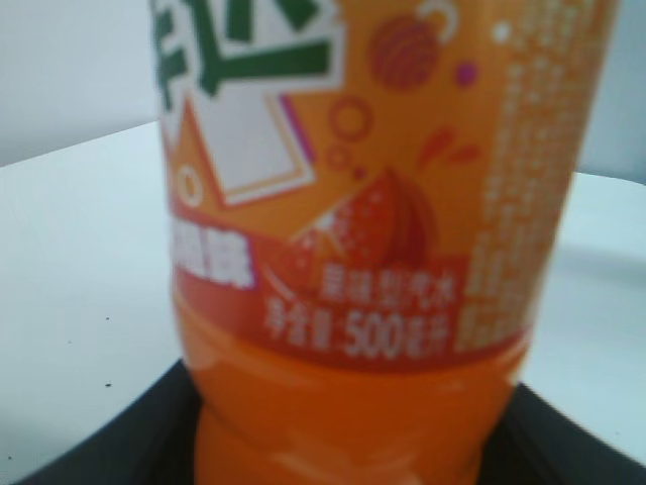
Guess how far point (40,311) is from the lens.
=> 28.5 cm
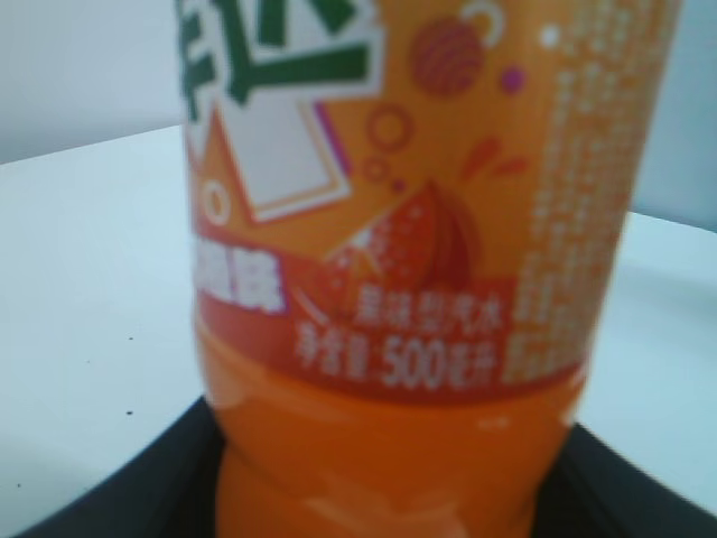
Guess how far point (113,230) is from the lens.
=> 39.3 cm
